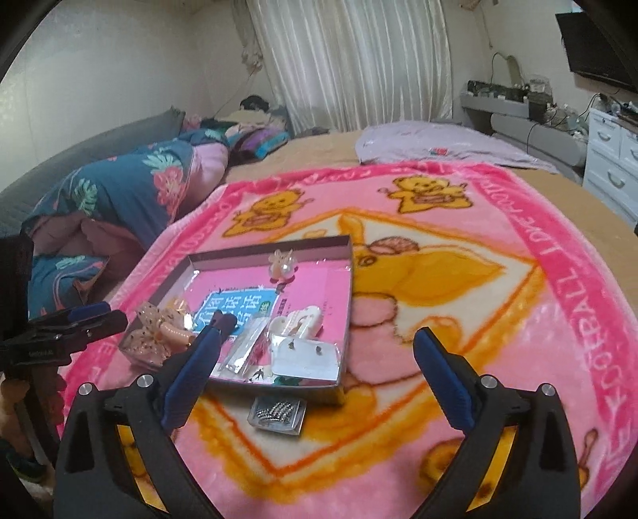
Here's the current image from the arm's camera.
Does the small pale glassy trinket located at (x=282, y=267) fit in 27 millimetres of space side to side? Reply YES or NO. NO.
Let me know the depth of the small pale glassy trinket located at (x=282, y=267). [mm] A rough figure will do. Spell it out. Three hundred thirty-nine millimetres.
